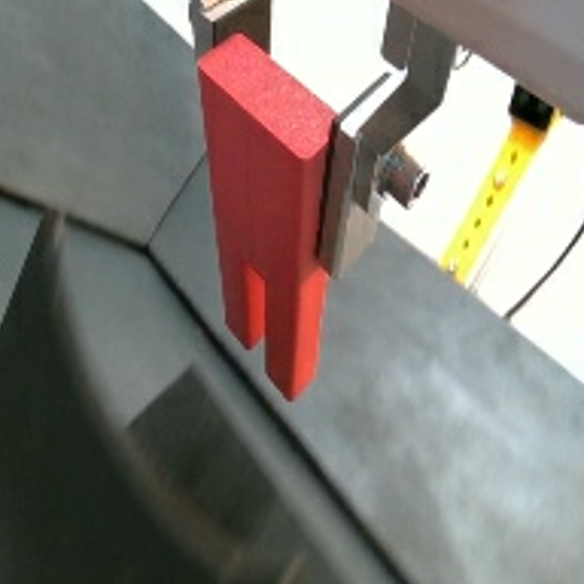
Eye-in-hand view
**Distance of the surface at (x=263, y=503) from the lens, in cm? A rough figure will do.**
Approximately 21 cm.

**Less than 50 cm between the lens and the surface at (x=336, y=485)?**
Yes.

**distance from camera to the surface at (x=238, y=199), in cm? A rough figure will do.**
Approximately 13 cm.

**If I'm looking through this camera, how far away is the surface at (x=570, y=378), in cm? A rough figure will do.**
Approximately 38 cm.

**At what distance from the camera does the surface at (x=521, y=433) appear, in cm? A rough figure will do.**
Approximately 35 cm.

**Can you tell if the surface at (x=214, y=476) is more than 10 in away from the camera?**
No.

